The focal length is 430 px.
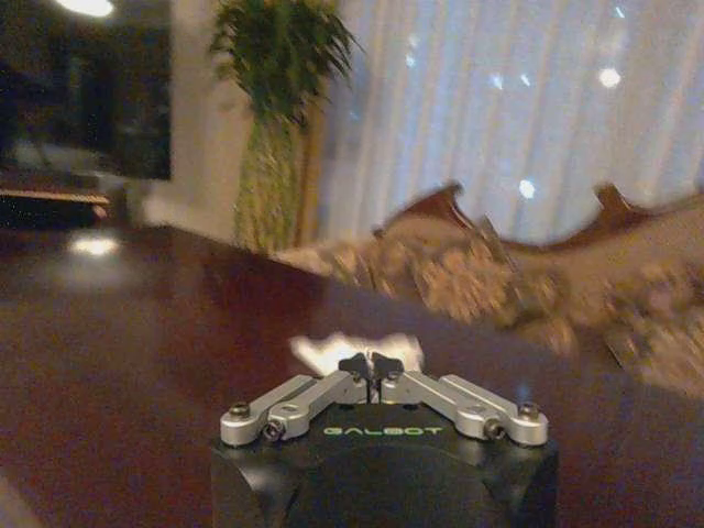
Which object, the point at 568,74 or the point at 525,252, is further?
the point at 568,74

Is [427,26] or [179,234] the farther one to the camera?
[427,26]

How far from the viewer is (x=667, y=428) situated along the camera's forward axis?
36.1 cm

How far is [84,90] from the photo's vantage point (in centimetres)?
214.7

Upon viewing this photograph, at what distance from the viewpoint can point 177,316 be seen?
1.551 feet

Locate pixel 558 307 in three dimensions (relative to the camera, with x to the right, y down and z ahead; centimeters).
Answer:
(70.8, 13.8, 143.5)

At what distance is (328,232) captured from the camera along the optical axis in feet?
9.705

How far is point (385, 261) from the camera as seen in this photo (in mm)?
1699

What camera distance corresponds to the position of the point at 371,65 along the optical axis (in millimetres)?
2616

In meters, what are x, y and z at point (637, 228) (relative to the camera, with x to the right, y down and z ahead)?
(1.009, -0.132, 1.481)

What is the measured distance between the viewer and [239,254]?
0.733 meters

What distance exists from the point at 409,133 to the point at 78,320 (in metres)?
2.377

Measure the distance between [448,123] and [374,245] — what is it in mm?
1062

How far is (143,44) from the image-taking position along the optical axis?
217.6 centimetres

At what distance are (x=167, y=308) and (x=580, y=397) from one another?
434mm

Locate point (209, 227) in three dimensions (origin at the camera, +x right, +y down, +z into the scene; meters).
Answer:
(-0.958, -0.273, 2.999)

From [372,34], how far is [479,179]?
1.099 metres

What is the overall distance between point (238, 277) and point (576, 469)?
1.538 feet

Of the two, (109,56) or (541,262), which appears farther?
(109,56)

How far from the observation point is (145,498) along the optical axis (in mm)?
240

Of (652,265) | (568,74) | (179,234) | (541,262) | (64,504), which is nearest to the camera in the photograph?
(64,504)

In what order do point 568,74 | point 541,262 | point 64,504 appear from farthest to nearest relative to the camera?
point 568,74
point 541,262
point 64,504

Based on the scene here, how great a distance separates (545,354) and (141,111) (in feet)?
7.864
